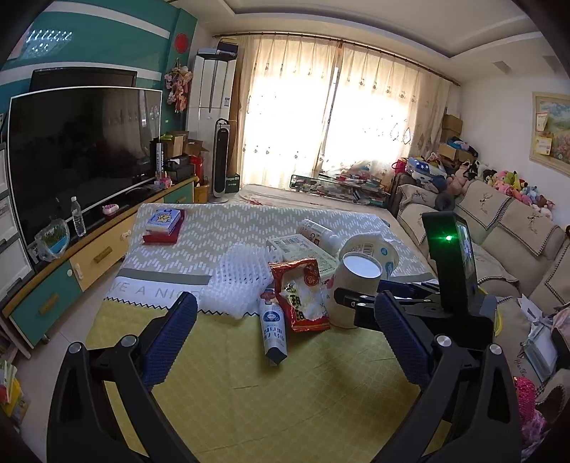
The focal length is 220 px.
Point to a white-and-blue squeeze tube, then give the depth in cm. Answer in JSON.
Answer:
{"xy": [274, 329], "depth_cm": 21.8}

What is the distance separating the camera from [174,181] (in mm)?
1764

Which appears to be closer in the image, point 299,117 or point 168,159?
point 168,159

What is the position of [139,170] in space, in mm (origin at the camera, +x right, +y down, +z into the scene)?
(-1225, -558, 1534)

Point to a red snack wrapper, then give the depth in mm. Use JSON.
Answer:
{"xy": [302, 292], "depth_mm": 271}

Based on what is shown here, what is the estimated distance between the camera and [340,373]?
199mm

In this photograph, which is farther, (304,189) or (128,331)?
(304,189)

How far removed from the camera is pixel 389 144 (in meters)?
2.478

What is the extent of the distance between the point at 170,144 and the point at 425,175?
2.629 meters

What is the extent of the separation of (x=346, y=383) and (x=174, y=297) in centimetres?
23.9

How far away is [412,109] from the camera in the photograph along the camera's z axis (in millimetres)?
2189

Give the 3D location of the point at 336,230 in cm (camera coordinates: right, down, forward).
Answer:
(12.4, -1.1, 49.6)

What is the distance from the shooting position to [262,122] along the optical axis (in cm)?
257.3

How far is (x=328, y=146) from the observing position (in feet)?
8.623

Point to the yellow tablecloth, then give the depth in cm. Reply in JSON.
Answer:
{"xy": [285, 391], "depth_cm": 17.6}

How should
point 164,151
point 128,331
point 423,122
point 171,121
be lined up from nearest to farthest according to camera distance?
point 128,331
point 164,151
point 171,121
point 423,122

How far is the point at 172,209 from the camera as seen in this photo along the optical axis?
1.405 feet

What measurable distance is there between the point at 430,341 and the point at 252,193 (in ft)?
7.547

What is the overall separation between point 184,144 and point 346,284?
217.0 cm

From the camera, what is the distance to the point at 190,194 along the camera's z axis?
1.999 metres
